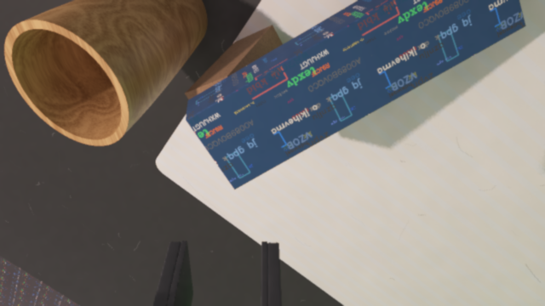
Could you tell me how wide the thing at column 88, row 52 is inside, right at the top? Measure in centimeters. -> 6 cm
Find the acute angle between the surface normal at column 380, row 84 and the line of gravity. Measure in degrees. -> 32°
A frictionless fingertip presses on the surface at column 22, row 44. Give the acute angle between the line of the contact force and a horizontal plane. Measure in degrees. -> 2°
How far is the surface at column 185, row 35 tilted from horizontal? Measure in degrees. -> 84°
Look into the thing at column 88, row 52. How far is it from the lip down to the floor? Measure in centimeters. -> 10 cm
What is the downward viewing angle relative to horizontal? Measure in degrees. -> 47°
